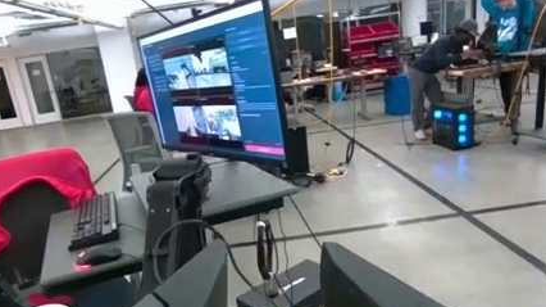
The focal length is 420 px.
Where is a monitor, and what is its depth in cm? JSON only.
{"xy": [210, 63], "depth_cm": 119.2}
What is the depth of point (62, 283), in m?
1.12
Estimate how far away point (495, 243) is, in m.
2.70
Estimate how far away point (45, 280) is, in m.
1.11
